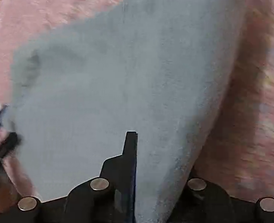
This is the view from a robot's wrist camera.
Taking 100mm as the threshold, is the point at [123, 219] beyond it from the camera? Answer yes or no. No.
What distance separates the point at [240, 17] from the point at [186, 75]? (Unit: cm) Just about 3.8cm.
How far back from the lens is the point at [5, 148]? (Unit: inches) Its depth is about 12.0in.
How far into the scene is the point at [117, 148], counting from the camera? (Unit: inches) Depth: 6.4in.
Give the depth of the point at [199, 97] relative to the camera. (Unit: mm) Close to 94mm.
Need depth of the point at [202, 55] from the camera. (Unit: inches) Somewhere near 3.7in.
